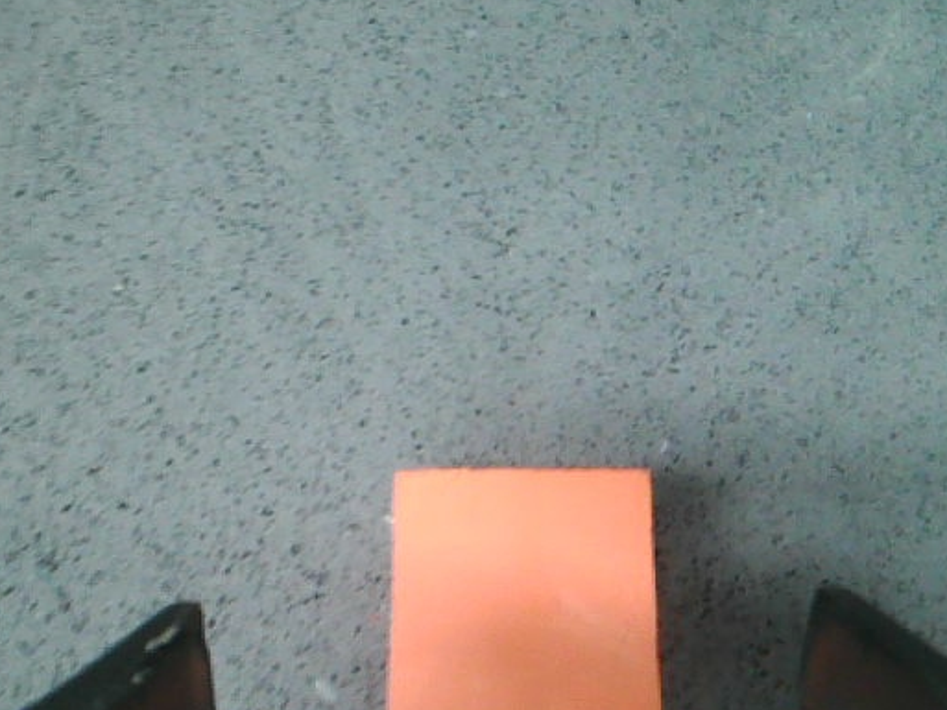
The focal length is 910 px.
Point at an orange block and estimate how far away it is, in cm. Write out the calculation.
Pixel: (525, 640)
Edge pixels: (392, 615), (656, 615)
Span in pixels = 656 - 392 = 264 px
Actual span ~ 5.8 cm
Distance from the camera = focal length * actual span / span in pixels = 910 * 5.8 / 264 = 20.0 cm
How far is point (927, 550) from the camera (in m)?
0.269
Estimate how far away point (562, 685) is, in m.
0.194
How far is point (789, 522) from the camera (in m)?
0.271
